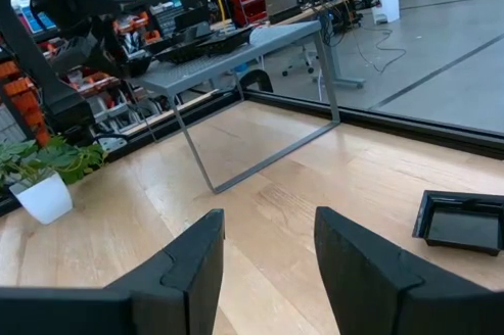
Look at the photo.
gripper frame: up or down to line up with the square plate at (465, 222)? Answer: down
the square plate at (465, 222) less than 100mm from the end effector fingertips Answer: no
